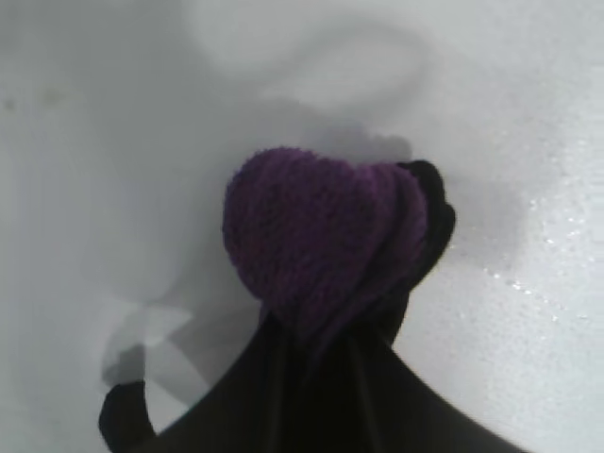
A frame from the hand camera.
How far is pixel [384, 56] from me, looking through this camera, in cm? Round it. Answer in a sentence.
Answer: From where the picture was taken, pixel [384, 56] is about 13 centimetres away.
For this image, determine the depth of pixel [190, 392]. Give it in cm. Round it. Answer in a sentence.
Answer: The camera is separated from pixel [190, 392] by 17 centimetres.
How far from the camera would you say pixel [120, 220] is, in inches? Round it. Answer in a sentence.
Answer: Pixel [120, 220] sits 6 inches from the camera.
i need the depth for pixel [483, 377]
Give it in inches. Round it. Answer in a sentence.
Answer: The camera sees pixel [483, 377] at a depth of 6 inches.
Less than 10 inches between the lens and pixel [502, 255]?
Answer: yes
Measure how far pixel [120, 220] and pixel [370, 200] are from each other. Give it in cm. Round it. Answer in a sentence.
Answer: The distance of pixel [120, 220] from pixel [370, 200] is about 9 centimetres.
